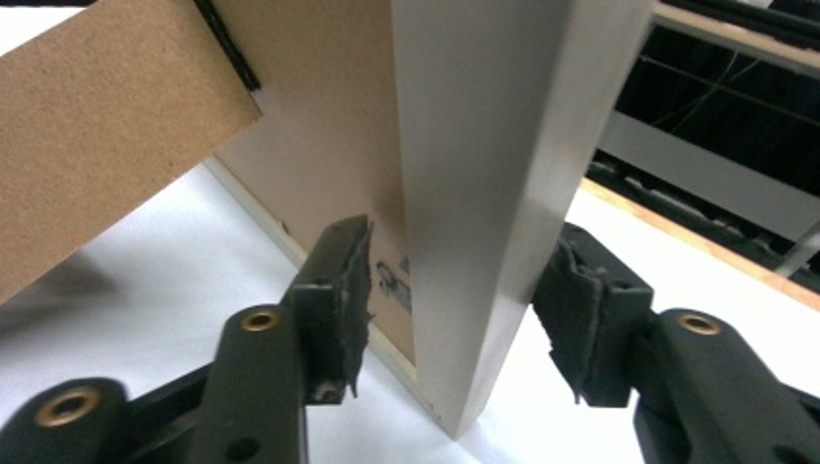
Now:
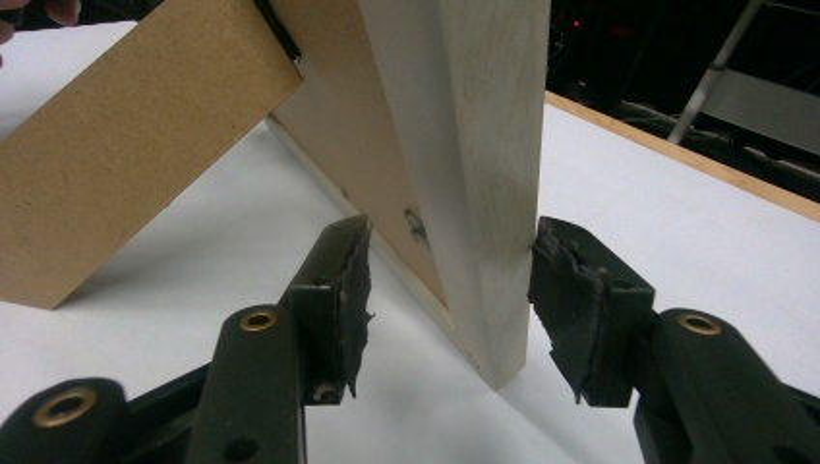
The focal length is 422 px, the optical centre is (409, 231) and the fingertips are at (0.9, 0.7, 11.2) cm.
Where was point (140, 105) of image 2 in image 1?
[39, 132]
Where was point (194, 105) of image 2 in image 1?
[118, 136]
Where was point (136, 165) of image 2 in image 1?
[28, 206]
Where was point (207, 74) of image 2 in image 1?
[139, 101]
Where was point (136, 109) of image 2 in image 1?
[32, 136]
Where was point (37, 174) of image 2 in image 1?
out of view
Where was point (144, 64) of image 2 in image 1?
[48, 82]
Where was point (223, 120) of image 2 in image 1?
[157, 156]
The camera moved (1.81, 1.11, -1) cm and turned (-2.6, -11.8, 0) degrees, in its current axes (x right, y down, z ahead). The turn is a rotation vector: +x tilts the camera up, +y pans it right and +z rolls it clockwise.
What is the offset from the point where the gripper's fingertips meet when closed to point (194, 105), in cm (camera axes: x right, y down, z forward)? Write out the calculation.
Same point in image 1: (118, 136)
Lens distortion: small
Without the rotation = (118, 136) rotated by (2.6, 11.8, 0) degrees = (229, 127)
Parallax in x = 229 - 194 = 35 px
Pixels from centre = 229 - 409 = -180 px
Depth = (focal length * move right - pixels from centre * move ahead) / parallax = (422 * 1.81 - (-180) * (-1)) / 35 = (763.82 - 180) / 35 = 583.82 / 35 = 16.7 cm
Right of the camera = (x - centre x) * depth / focal length = (194 - 409) * 16.7 / 422 = -8.5 cm
Down from the camera = (y - centre y) * depth / focal length = (105 - 231) * 16.7 / 422 = -5.0 cm
Offset = (right, down, depth) - fingertips = (-8.5, -5.0, 16.7) - (0.9, 0.7, 11.2) = (-9.4, -5.7, 5.5) cm
Between the fingers? no
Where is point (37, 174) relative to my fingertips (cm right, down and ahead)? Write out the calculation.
Same point in image 1: out of view, so can't triangulate
Depth by eye: about 16.6 cm
Right of the camera: about -14.8 cm
Down from the camera: about -2.3 cm
Offset = (right, down, depth) - fingertips = (-14.8, -2.3, 16.6) - (0.9, 0.7, 11.2) = (-15.7, -3.0, 5.4) cm
Between the fingers? no
